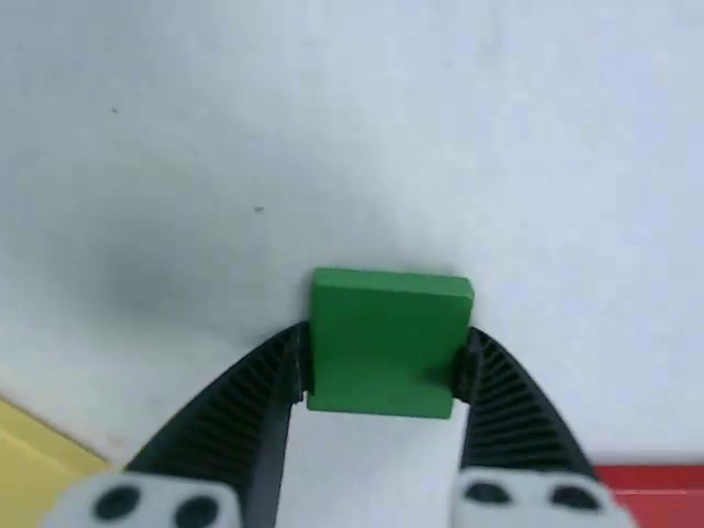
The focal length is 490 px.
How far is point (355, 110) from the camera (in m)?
0.097
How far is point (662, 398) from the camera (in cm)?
12.4
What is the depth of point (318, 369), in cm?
11.5
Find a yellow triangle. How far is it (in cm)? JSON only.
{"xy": [28, 468], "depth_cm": 13.2}
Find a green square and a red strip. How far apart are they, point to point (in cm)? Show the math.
Green square: pixel (391, 319), depth ≈ 10.9 cm
Red strip: pixel (650, 495), depth ≈ 13.1 cm
Offset in the image plane ≈ 8.5 cm
Depth offset = 13.1 − 10.9 = 2.2 cm
Total distance = √(offset in the image plane² + depth offset²) = √(8.5² + 2.2²) = 8.8 cm
